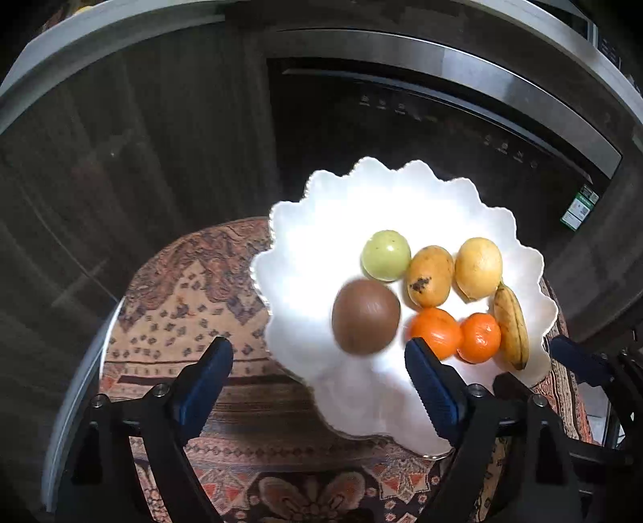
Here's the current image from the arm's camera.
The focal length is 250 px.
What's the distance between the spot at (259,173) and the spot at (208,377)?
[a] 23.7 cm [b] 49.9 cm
b
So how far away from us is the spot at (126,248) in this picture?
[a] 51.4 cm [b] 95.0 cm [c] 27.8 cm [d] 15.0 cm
c
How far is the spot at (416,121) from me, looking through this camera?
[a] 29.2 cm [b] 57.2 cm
a
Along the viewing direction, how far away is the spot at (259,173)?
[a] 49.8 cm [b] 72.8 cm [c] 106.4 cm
a
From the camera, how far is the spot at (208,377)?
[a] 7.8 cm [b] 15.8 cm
a
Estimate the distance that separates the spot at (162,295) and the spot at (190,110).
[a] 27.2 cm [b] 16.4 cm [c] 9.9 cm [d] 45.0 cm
a
